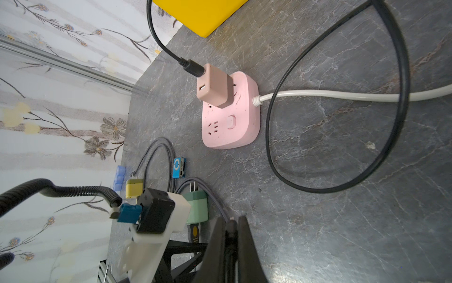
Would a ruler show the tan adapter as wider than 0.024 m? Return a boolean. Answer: true
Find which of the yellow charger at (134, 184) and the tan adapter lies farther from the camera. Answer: the yellow charger
